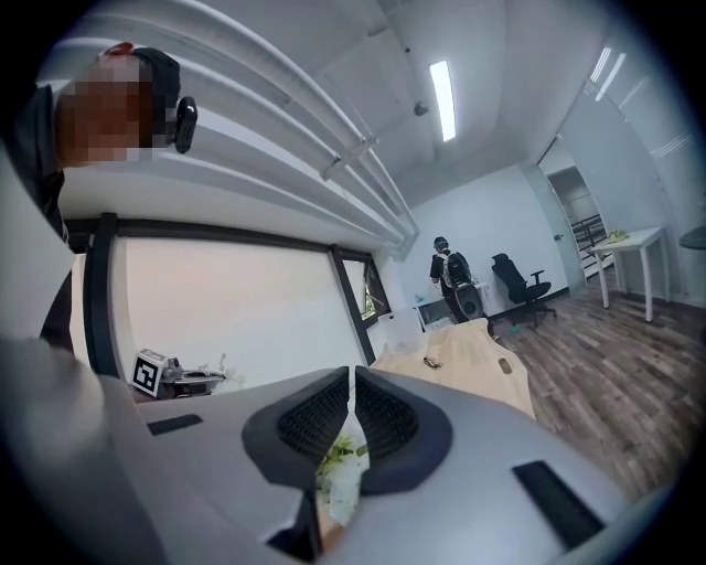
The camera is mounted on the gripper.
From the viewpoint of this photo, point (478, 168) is 2.20 metres away.
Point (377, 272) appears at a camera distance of 2.40 metres.
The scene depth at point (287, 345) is 1.00 metres.
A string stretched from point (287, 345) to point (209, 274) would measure 0.63 metres.
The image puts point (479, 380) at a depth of 0.45 metres.
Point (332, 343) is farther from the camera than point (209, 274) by 0.62 metres.
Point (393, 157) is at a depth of 2.34 metres.
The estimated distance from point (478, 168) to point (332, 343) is 3.66 metres.
